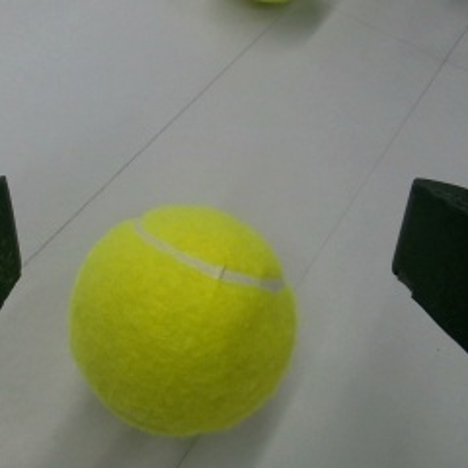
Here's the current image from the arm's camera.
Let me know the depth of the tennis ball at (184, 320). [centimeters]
about 9.8 cm

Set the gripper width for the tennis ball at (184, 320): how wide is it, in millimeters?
about 61 mm

